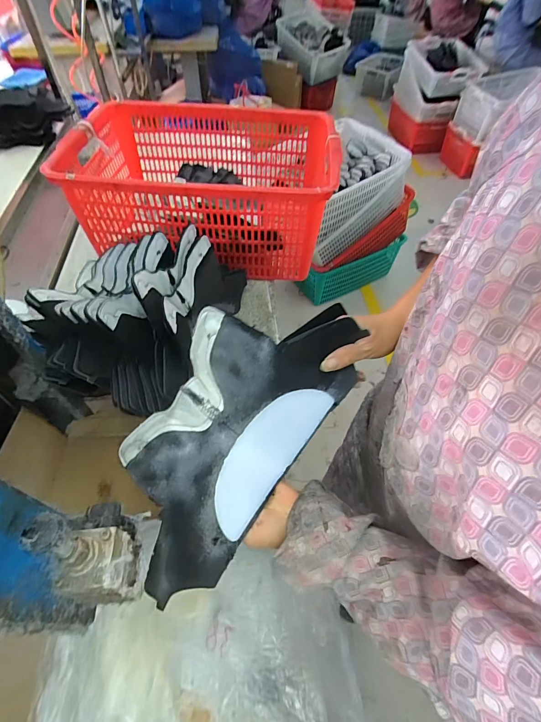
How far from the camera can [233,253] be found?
2.567ft

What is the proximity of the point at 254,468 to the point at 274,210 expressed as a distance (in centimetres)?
49.4

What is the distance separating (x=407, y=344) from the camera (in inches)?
14.78

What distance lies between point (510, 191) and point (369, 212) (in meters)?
1.380

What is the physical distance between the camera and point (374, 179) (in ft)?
4.378

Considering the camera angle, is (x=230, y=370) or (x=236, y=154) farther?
(x=236, y=154)

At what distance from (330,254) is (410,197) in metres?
0.486

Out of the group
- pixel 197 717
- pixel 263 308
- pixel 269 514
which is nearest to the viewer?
pixel 269 514

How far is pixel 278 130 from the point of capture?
935 millimetres

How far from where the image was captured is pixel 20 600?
0.191 meters

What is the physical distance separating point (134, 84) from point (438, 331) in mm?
2663

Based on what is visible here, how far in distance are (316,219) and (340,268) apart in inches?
38.34

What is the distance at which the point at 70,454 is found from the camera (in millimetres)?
669

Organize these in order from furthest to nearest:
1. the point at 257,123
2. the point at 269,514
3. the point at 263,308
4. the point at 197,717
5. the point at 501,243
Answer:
the point at 257,123, the point at 263,308, the point at 197,717, the point at 269,514, the point at 501,243

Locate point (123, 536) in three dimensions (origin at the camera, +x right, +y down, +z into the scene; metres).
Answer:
(-0.100, 0.120, 0.246)

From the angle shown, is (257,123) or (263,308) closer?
(263,308)

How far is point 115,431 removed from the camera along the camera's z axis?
0.696 metres

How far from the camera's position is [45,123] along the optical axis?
3.913ft

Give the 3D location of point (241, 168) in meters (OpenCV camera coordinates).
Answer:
(-0.079, -0.533, 0.993)

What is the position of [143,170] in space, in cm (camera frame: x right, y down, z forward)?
(-34.9, -52.2, 98.7)

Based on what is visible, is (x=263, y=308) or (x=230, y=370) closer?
(x=230, y=370)

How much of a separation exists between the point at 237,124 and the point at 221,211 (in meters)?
0.390

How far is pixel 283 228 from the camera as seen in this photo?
72.6 cm
